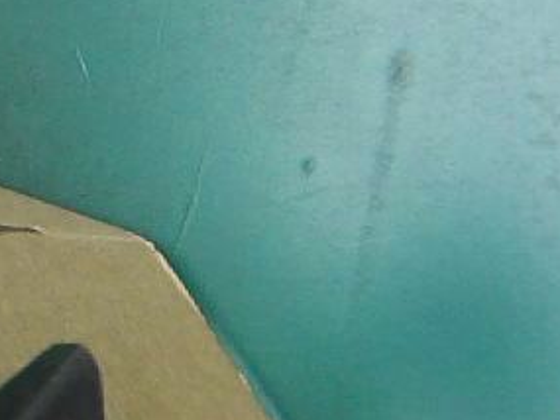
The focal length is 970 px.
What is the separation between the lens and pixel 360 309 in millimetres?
277

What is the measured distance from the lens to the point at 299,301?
280mm

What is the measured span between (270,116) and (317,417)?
0.286 feet

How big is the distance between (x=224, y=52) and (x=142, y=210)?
0.175 feet

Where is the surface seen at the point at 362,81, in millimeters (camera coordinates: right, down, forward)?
(24, -37, 278)

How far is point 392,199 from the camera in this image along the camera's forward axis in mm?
275

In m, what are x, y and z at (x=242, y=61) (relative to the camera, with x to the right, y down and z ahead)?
(-0.011, -0.044, 0.285)

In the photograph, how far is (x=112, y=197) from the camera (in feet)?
0.959

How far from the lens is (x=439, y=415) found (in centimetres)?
27.2

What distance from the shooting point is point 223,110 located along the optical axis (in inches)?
11.27

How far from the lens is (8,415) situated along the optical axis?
100 mm

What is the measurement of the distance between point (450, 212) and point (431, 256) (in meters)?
0.013

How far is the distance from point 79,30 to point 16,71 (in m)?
0.023

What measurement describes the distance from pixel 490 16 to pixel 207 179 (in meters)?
0.094

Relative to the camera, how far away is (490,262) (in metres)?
0.270

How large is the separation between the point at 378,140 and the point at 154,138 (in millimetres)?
67

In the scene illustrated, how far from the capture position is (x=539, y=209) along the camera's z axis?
10.51 inches

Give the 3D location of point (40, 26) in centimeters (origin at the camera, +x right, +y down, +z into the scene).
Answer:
(-7.3, -5.6, 29.8)
